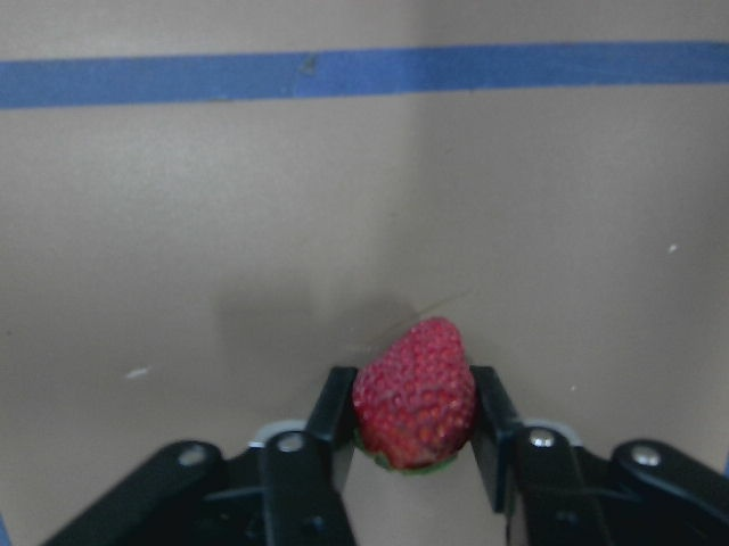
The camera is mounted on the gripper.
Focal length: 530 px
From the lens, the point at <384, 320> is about 6 in away.
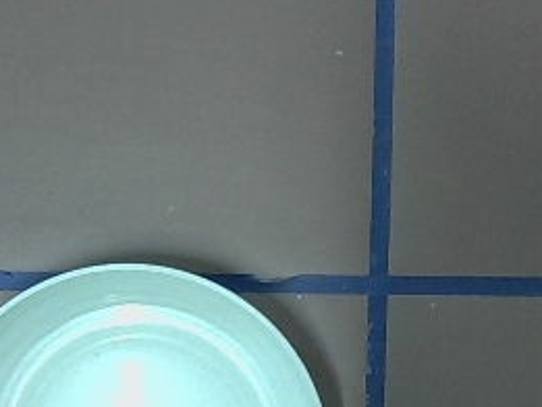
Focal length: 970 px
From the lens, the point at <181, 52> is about 20 in away.
